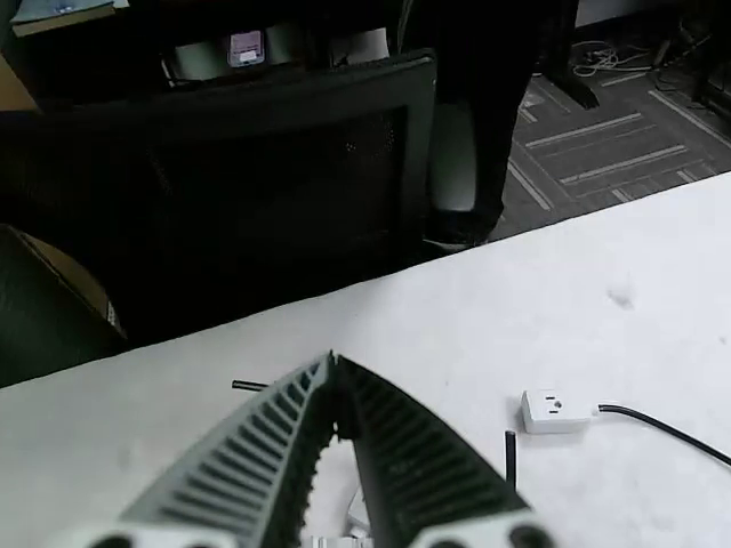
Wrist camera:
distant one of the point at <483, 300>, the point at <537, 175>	The point at <537, 175>.
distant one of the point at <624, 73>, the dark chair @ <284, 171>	The point at <624, 73>.
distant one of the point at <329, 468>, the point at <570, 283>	The point at <570, 283>.
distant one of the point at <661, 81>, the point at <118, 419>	The point at <661, 81>.
